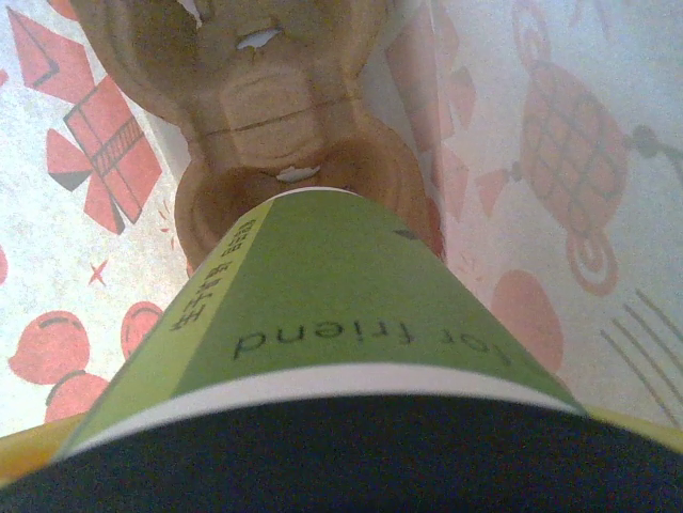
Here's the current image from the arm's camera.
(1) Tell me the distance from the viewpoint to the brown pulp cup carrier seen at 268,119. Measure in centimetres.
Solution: 16.5 cm
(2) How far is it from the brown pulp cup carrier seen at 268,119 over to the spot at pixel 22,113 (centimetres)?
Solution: 10.4 cm
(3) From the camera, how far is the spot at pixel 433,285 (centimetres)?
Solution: 7.2 cm
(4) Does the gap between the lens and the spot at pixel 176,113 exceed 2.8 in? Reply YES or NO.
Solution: YES
